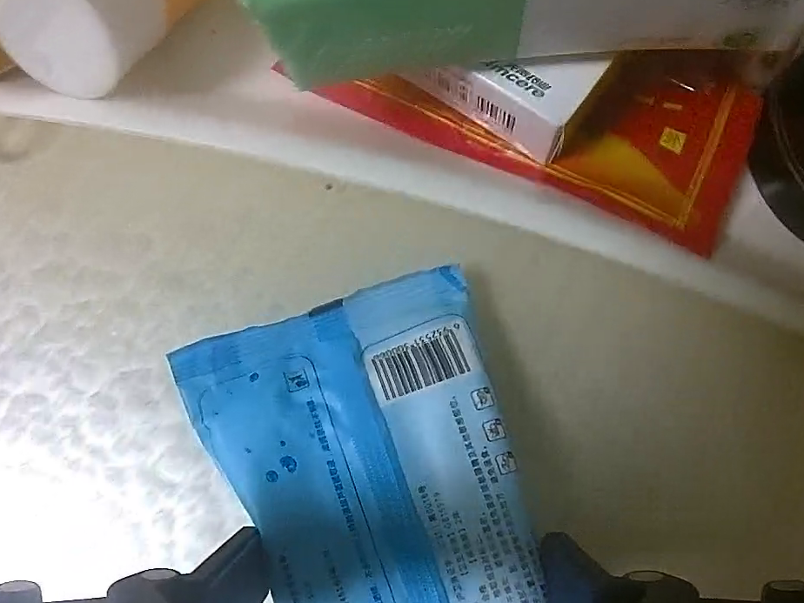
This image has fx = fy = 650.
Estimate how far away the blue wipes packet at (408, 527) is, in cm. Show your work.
Physical size ~ 6.1 cm
Endpoints: (275, 570), (520, 492)
Apparent size = sqrt((520 - 275)**2 + (570 - 492)**2) = 257 px
Distance from the camera = focal length * physical size / apparent size = 650 * 6.1 / 257 = 15.4 cm
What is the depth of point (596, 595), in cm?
10.3
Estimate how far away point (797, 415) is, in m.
0.170
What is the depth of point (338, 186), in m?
0.186
